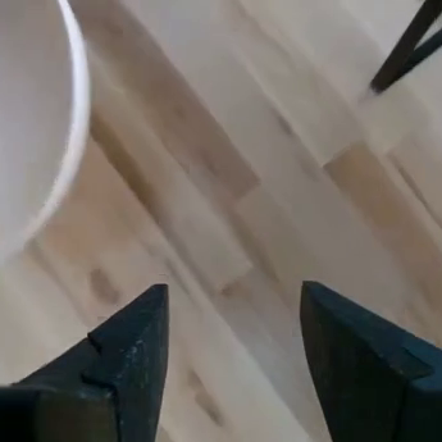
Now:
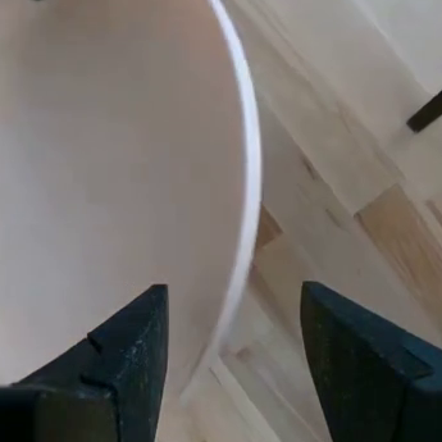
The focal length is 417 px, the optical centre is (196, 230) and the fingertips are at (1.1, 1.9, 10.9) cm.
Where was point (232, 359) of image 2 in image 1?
[218, 298]
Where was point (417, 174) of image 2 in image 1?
[379, 131]
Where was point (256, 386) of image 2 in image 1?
[240, 322]
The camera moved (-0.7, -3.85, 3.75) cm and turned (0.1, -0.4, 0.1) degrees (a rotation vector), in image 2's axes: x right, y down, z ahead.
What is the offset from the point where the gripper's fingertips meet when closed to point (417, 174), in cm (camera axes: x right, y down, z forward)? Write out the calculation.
Match in image 1: (379, 131)
Lens distortion: small
Corrected for the turn = (379, 131) rotated by (-0.1, 0.4, -0.1) degrees = (382, 131)
Parallax in y = 131 - 174 = -43 px
Pixels from centre = 131 - 230 = -99 px
Depth = (focal length × move down - pixels from centre × move ahead) / parallax = (417 × (-3.85) - (-99) × 3.75) / (-43) = (-1605.45 - (-371.25)) / (-43) = -1234.2 / (-43) = 28.7 cm
Right of the camera = (x - centre x) × depth / focal length = (417 - 196) × 28.7 / 417 = 15.2 cm
Down from the camera = (y - centre y) × depth / focal length = (174 - 230) × 28.7 / 417 = -3.9 cm
Offset = (right, down, depth) - fingertips = (15.2, -3.9, 28.7) - (1.1, 1.9, 10.9) = (14.1, -5.8, 17.8) cm
Between the fingers? no
